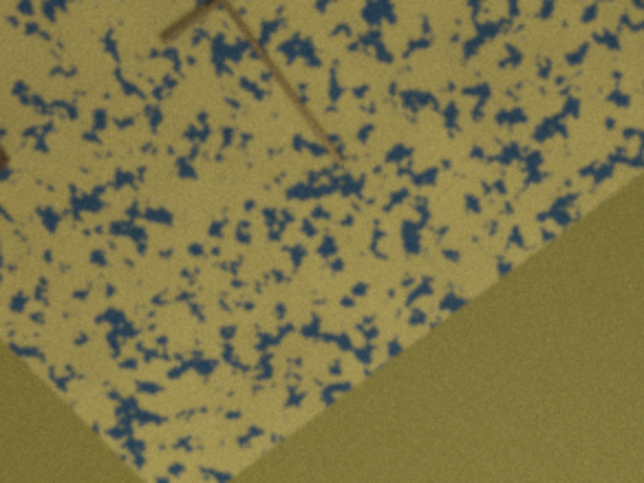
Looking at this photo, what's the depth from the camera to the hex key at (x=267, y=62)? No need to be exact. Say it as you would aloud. Forty-two centimetres
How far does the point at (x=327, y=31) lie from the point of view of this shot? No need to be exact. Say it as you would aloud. Forty-two centimetres
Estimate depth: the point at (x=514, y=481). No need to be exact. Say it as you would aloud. Fifty centimetres
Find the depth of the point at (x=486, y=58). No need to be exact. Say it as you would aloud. Forty-three centimetres
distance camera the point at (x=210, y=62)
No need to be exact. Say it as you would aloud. Forty-two centimetres
